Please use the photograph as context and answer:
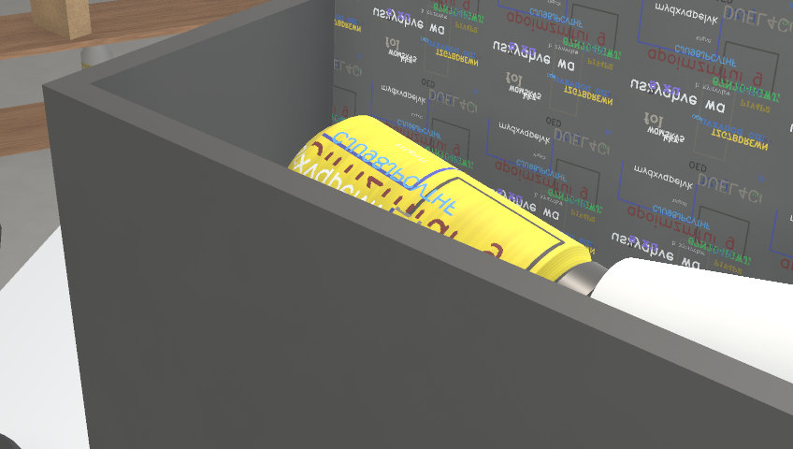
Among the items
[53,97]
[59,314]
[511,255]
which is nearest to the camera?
[511,255]

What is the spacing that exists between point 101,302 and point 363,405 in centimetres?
14.4

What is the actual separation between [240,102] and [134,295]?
106mm

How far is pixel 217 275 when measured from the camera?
0.47m

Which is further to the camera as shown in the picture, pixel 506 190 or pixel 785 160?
pixel 506 190

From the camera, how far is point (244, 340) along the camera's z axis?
1.567 feet

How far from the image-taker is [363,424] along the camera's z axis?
0.45m

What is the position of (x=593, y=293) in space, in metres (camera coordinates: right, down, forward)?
(0.068, 0.024, 0.447)

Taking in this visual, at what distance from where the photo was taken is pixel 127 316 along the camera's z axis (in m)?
0.53

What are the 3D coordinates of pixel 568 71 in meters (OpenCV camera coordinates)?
(0.068, -0.060, 0.514)

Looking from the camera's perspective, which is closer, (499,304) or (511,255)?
(499,304)

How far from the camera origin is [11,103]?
99.29 inches

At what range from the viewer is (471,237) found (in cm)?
46.3

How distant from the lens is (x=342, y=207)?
1.382 ft

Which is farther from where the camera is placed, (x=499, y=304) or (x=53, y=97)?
(x=53, y=97)

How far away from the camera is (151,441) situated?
552 millimetres

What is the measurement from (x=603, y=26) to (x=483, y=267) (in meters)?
0.15

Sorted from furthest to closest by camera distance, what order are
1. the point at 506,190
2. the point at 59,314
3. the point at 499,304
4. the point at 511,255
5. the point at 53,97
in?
the point at 59,314 → the point at 506,190 → the point at 53,97 → the point at 511,255 → the point at 499,304

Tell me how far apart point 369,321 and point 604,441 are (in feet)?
0.30

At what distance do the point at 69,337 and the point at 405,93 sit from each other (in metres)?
0.28

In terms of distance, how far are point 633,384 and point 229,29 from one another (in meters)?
0.27

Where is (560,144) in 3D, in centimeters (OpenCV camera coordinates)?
(6.7, -3.2, 52.7)

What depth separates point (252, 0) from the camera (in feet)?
8.14
